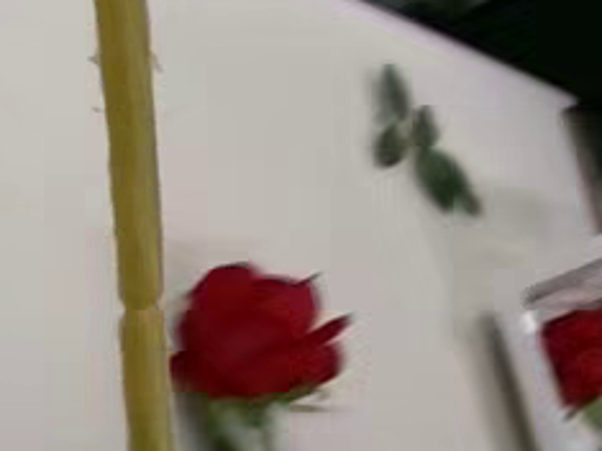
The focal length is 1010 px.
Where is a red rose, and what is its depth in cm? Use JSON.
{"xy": [231, 329], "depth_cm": 47.4}
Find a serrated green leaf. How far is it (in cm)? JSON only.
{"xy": [390, 147], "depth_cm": 74.0}
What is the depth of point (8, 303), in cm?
43.9
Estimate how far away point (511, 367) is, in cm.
78.6
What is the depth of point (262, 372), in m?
0.474
